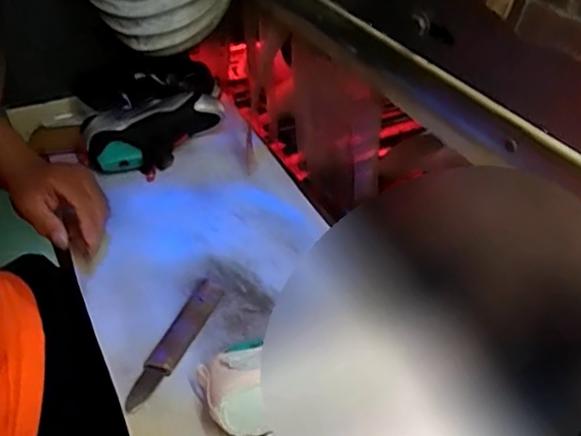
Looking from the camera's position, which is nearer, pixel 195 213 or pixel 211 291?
pixel 211 291

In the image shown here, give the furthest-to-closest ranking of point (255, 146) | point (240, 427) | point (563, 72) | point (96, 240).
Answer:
point (255, 146), point (96, 240), point (240, 427), point (563, 72)

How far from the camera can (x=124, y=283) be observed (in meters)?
0.660

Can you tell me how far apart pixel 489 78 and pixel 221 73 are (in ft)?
2.331

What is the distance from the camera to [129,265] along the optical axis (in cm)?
68.5

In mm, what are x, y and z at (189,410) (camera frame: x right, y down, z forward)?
(-88, 167, 528)

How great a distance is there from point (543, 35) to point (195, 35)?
56.0 cm

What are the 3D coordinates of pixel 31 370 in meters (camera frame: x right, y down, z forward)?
(-0.272, 0.160, 0.637)

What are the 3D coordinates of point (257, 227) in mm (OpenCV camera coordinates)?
(-41, 12, 740)

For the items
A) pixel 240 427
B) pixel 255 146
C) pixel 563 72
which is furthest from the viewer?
pixel 255 146

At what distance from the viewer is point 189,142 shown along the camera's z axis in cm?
87.5

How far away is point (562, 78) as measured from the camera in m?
0.406

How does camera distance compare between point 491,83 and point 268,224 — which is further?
point 268,224

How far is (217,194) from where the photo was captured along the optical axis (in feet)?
2.645

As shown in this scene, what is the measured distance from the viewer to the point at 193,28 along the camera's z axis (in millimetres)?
828

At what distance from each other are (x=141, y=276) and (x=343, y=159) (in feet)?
1.036

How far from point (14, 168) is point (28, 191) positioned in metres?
0.034

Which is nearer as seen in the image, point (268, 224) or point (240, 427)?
point (240, 427)

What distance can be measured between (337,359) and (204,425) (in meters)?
0.128

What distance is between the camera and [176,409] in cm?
53.1

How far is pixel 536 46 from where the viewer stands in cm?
39.2

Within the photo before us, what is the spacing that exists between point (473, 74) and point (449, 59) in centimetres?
2.8

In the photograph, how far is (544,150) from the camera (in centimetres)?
42.0
